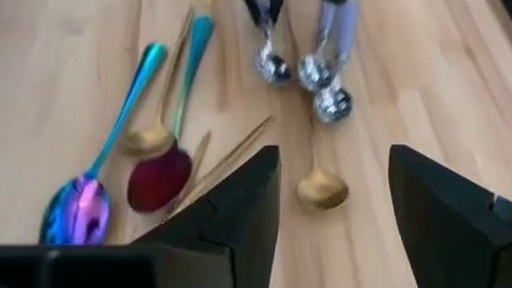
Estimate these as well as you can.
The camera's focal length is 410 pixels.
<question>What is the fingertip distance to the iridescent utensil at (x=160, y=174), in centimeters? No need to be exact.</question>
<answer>22</answer>
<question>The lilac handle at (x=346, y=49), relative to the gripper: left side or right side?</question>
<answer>right</answer>
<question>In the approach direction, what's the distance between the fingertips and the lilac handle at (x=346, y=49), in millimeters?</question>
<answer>286</answer>
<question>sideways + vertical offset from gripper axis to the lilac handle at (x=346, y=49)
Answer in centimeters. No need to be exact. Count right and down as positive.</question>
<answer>3, 5</answer>
